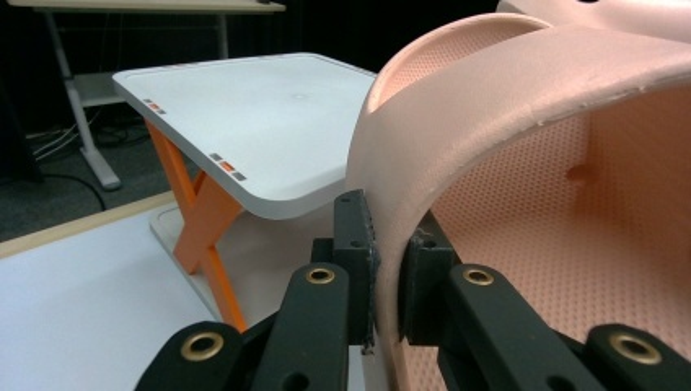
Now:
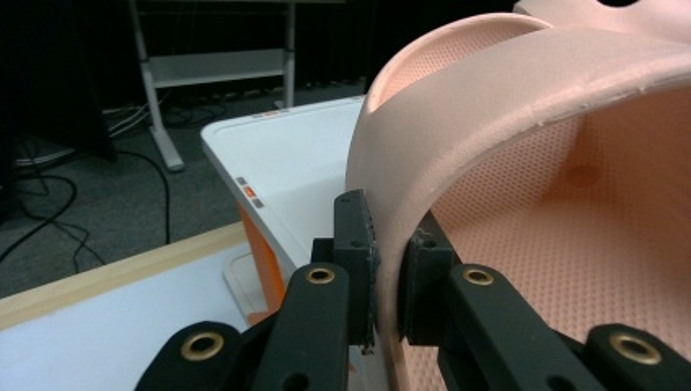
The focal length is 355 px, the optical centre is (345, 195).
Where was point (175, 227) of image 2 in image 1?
hidden
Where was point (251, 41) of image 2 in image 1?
[184, 56]
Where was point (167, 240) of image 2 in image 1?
hidden
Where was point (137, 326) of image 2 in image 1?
[61, 275]
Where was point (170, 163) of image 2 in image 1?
[105, 182]
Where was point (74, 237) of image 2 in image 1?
out of view
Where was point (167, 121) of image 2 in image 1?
[99, 141]
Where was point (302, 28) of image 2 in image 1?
[235, 43]
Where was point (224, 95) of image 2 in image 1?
hidden
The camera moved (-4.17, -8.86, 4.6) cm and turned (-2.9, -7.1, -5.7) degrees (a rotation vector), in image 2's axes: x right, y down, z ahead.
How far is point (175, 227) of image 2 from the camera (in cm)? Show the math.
Same point in image 1: hidden, so can't triangulate
Depth by eye ≈ 136.6 cm
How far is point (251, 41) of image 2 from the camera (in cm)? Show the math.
Same point in image 1: (184, 56)
Lens distortion: small
Corrected for the turn = (184, 56) rotated by (2.9, 7.1, 5.7) degrees = (246, 29)
Parallax in y = 29 - 41 = -12 px
Pixels from centre = 29 - 195 = -166 px
Depth = (focal length · move down - pixels from centre · move ahead) / parallax = (355 · (-8.86) - (-166) · 4.6) / (-12) = (-3145.3 - (-763.6)) / (-12) = -2381.7 / (-12) = 198.5 cm
